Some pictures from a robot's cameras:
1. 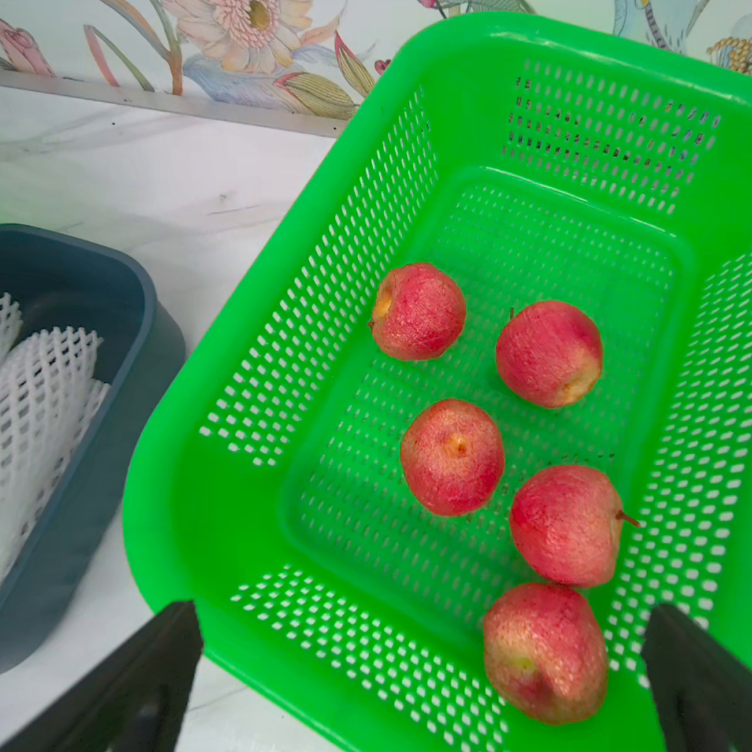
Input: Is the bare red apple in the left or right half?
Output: right
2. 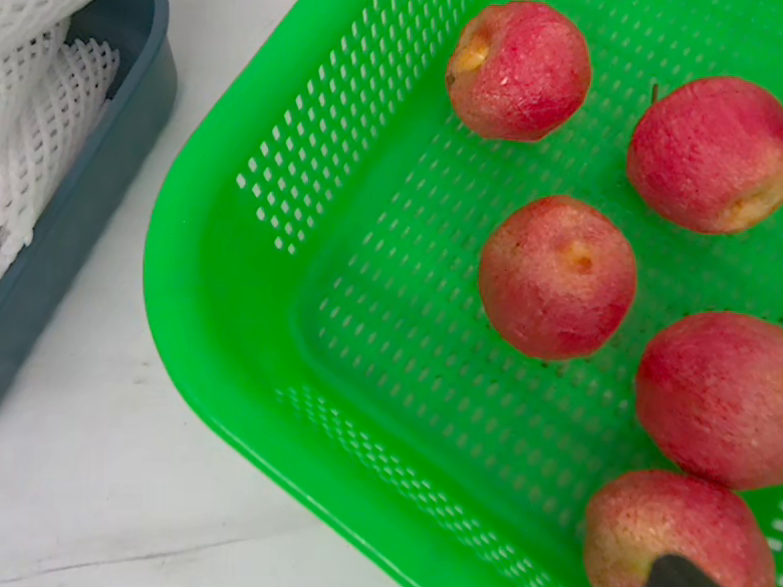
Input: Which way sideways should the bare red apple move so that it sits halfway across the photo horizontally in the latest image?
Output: left
